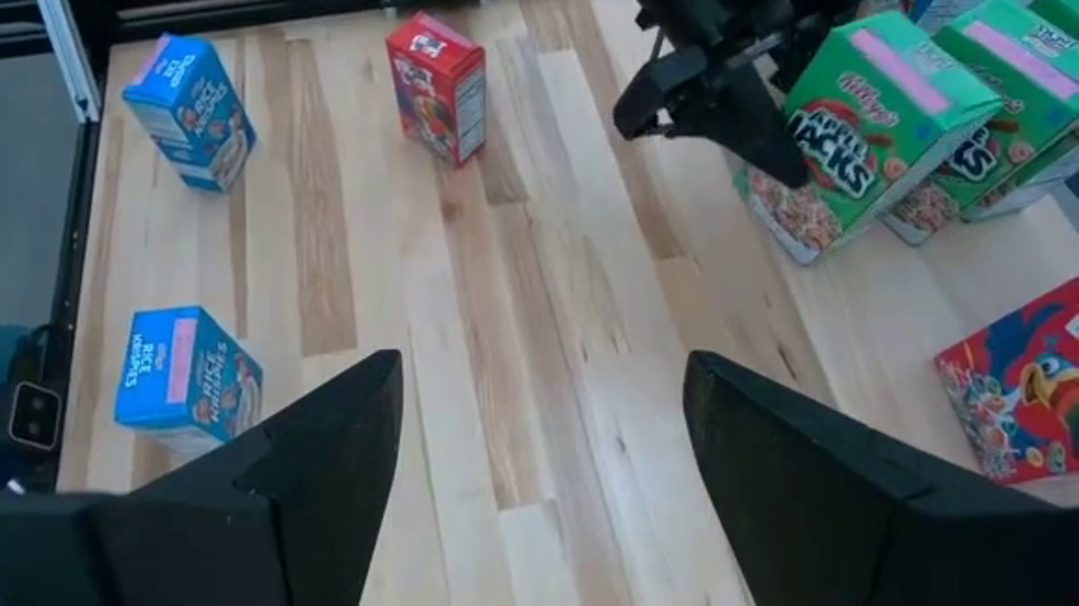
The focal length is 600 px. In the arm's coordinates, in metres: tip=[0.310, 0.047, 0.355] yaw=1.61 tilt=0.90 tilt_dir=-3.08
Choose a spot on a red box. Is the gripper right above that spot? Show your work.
Red box: at (436, 58)
Where the gripper would land: (524, 568)
Offset right in the picture ≈ -0.064 m
Offset up in the picture ≈ 0.360 m
Picture right, in the arm's axes = (cos(yaw), sin(yaw)) = (cos(1.61), sin(1.61)) = (-0.039, 0.999)
Picture up, in the arm's axes = (-sin(yaw), cos(yaw)) = (-0.999, -0.039)
Move = offset right * picture right + offset up * picture up = -0.064 * (-0.039, 0.999) + 0.360 * (-0.999, -0.039) = (-0.357, -0.078) m
Target = tip + move = (0.310, 0.047) + (-0.357, -0.078) = (-0.047, -0.031) m
Distance to move = sqrt((-0.357)^2 + (-0.078)^2) = 0.365 m
Lined up (within 0.02 m)? 0.365 >= 0.02, so no
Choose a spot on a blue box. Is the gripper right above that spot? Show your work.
Blue box: at (188, 395)
Where the gripper would land: (524, 568)
Offset right in the picture ≈ -0.202 m
Offset up in the picture ≈ 0.083 m
Picture right, in the arm's axes = (cos(yaw), sin(yaw)) = (cos(1.61), sin(1.61)) = (-0.039, 0.999)
Picture up, in the arm's axes = (-sin(yaw), cos(yaw)) = (-0.999, -0.039)
Move = offset right * picture right + offset up * picture up = -0.202 * (-0.039, 0.999) + 0.083 * (-0.999, -0.039) = (-0.075, -0.205) m
Target = tip + move = (0.310, 0.047) + (-0.075, -0.205) = (0.235, -0.158) m
Distance to move = sqrt((-0.075)^2 + (-0.205)^2) = 0.218 m
Lined up (within 0.02 m)? 0.218 >= 0.02, so no
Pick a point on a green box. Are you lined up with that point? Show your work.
Green box: at (886, 103)
Where the gripper would land: (524, 568)
Offset right in the picture ≈ 0.169 m
Offset up in the picture ≈ 0.171 m
Picture right, in the arm's axes = (cos(yaw), sin(yaw)) = (cos(1.61), sin(1.61)) = (-0.039, 0.999)
Picture up, in the arm's axes = (-sin(yaw), cos(yaw)) = (-0.999, -0.039)
Move = offset right * picture right + offset up * picture up = 0.169 * (-0.039, 0.999) + 0.171 * (-0.999, -0.039) = (-0.177, 0.162) m
Target = tip + move = (0.310, 0.047) + (-0.177, 0.162) = (0.133, 0.209) m
Distance to move = sqrt((-0.177)^2 + 0.162^2) = 0.240 m
Lined up (within 0.02 m)? 0.240 >= 0.02, so no
